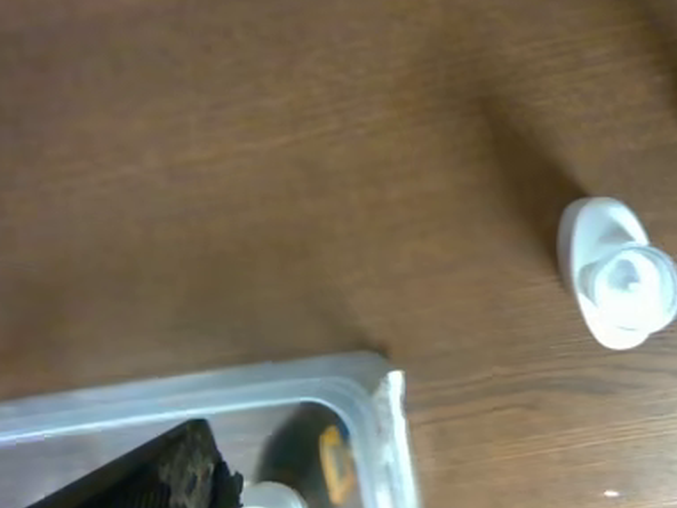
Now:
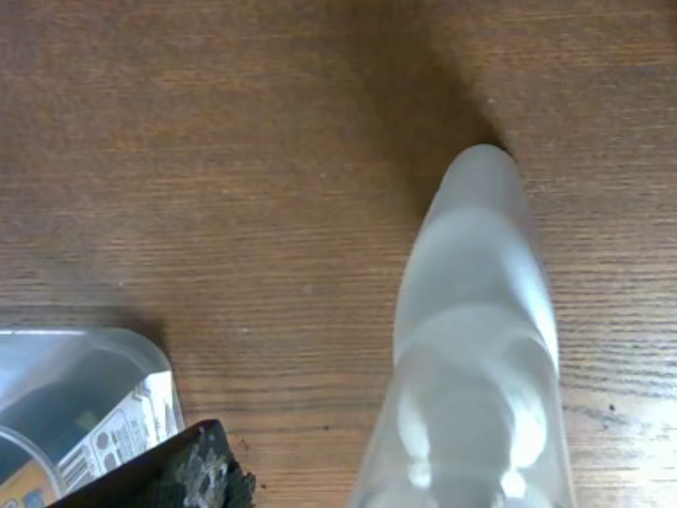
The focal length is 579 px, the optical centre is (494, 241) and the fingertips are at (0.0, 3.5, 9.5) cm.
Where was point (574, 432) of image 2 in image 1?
[666, 389]
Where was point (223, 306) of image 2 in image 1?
[427, 328]
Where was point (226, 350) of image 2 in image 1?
[429, 359]
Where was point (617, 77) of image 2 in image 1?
[650, 152]
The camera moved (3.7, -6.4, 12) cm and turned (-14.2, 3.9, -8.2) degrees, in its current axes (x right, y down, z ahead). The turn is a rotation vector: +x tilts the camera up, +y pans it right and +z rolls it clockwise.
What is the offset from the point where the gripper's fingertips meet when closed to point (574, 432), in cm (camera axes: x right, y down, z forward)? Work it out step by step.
Same point in image 1: (666, 389)
Lens distortion: small
With the camera's turn undone = (666, 389) rotated by (14.2, -3.9, 8.2) degrees = (607, 261)
Shift in y = 261 - 432 = -171 px
Pixels from centre = 261 - 241 = 20 px
Depth = (focal length · move down - pixels from centre · move ahead) / shift = (579 · (-6.4) - 20 · 12) / (-171) = (-3705.6 - 240) / (-171) = -3945.6 / (-171) = 23.1 cm
Right of the camera = (x - centre x) · depth / focal length = (574 - 494) · 23.1 / 579 = 3.2 cm
Down from the camera = (y - centre y) · depth / focal length = (432 - 241) · 23.1 / 579 = 7.6 cm
Offset = (right, down, depth) - fingertips = (3.2, 7.6, 23.1) - (0.0, 3.5, 9.5) = (3.2, 4.1, 13.6) cm
Is that point where the fingertips would close? no
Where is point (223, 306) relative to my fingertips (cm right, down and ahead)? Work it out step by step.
Same point in image 1: (427, 328)
Lens distortion: small
With the camera's turn undone = (427, 328) rotated by (14.2, -3.9, 8.2) degrees = (385, 171)
Shift in x = 385 - 223 = 162 px
Pixels from centre = 385 - 494 = -109 px
Depth = (focal length · move right - pixels from centre · move ahead) / shift = (579 · 3.7 - (-109) · 12) / 162 = (2142.3 - (-1308)) / 162 = 3450.3 / 162 = 21.3 cm
Right of the camera = (x - centre x) · depth / focal length = (223 - 494) · 21.3 / 579 = -10.0 cm
Down from the camera = (y - centre y) · depth / focal length = (306 - 241) · 21.3 / 579 = 2.4 cm
Offset = (right, down, depth) - fingertips = (-10.0, 2.4, 21.3) - (0.0, 3.5, 9.5) = (-10.0, -1.1, 11.8) cm
Is that point where the fingertips would close? no
